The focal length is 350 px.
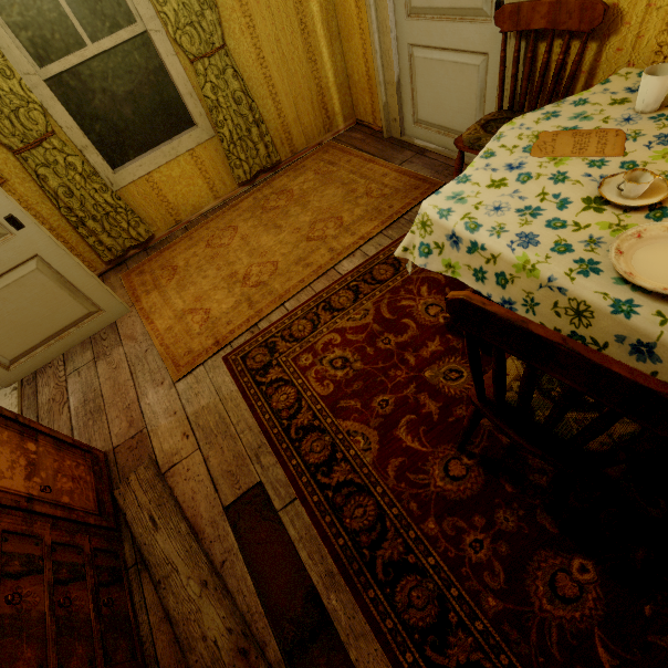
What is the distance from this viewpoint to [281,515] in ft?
5.67

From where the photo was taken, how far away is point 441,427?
1782 mm

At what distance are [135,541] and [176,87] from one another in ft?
11.3

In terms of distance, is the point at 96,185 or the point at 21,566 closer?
the point at 21,566

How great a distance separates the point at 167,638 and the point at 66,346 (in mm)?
2325

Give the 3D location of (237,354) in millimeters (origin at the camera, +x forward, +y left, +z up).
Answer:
(2419, 665, -144)

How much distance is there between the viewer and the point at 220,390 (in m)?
2.28

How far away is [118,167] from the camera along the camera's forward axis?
3.16 meters

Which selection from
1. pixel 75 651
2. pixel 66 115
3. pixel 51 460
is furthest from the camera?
pixel 66 115

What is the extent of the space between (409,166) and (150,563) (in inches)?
137

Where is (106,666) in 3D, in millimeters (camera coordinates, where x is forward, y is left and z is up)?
(1342, 883, -1293)

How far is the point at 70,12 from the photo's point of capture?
8.12 feet

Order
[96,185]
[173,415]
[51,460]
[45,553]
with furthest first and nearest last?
[96,185] → [173,415] → [51,460] → [45,553]

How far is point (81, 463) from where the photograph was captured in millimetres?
1950

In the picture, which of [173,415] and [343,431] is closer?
[343,431]

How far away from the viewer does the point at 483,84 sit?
2.60 m

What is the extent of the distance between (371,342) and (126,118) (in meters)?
2.84

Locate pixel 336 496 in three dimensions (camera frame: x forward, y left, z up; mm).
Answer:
(1709, -13, -791)

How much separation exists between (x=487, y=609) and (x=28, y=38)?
4258 mm

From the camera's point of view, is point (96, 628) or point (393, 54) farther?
point (393, 54)

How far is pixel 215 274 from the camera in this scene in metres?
3.02

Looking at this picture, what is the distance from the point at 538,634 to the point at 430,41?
3613 mm

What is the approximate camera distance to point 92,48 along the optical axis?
2.63 meters
